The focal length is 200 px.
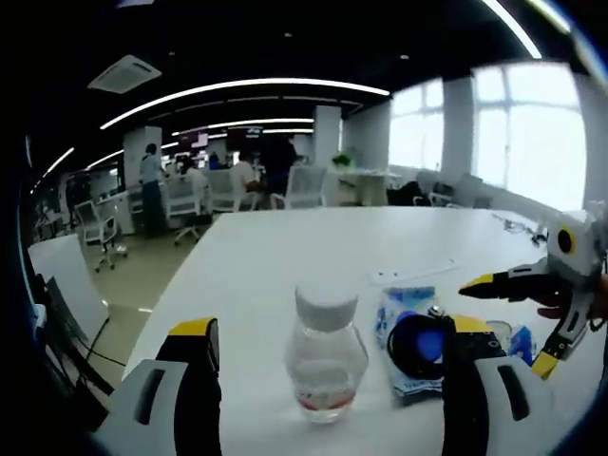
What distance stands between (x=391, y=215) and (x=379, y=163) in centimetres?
426.2

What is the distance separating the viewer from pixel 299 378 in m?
0.105

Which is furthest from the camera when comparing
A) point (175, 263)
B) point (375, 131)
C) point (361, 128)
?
point (361, 128)

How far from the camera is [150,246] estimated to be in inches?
86.83

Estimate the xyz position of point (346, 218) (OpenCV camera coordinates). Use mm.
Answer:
(89, -67, 804)

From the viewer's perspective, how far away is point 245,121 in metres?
4.755

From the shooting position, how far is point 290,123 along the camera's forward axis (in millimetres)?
5252

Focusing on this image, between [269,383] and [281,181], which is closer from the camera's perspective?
[269,383]

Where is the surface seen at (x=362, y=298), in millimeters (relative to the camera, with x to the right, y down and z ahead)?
(70, 116, 350)

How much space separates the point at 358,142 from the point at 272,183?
4.144 metres

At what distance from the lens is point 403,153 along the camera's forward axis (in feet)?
12.294

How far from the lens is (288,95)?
4.168m

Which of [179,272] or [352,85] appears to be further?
[352,85]

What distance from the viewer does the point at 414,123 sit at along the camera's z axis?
324.1cm

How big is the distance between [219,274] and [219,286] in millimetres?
47

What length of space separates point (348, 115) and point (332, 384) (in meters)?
7.173

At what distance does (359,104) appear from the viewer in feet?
16.407

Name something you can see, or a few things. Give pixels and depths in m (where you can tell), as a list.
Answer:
- black cable coil (418,344)
- blue packet (404,313): 0.291 m
- long white strip (410,275): 0.417 m
- clear water bottle (325,366)
- white table (304,247): 0.547 m
